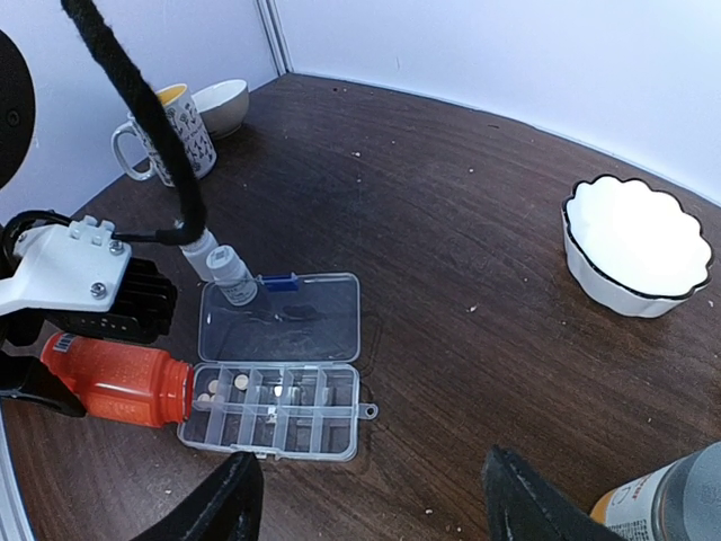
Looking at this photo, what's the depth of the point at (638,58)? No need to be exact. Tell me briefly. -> Roughly 31 centimeters from the viewpoint.
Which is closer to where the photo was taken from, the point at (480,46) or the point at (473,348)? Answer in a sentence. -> The point at (473,348) is closer.
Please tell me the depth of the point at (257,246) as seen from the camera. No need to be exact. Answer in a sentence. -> The depth is 37 centimeters.
